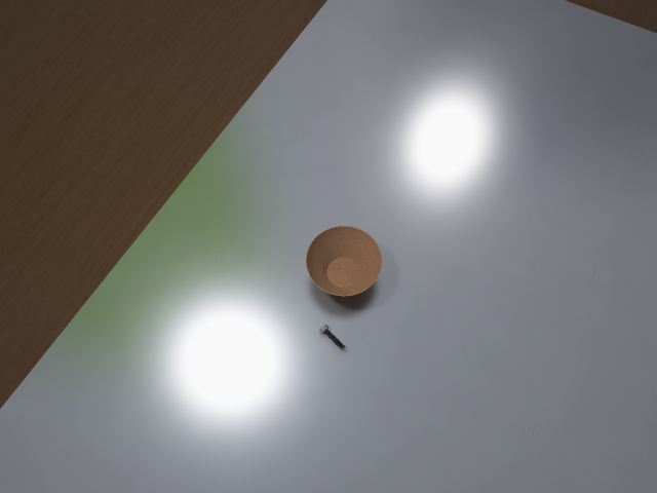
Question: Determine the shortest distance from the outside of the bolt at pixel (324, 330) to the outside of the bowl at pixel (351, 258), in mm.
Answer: 56mm

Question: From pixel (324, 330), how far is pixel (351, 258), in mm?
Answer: 148mm

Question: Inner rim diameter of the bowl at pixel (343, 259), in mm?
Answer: 129mm

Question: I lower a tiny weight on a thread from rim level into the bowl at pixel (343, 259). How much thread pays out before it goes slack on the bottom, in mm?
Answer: 58mm

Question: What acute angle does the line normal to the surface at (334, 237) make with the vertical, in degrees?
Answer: 61 degrees

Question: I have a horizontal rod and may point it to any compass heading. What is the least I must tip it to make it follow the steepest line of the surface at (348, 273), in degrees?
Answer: 0 degrees

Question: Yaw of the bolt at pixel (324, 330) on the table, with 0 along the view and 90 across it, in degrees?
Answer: 44 degrees

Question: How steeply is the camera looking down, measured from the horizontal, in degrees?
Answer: 65 degrees

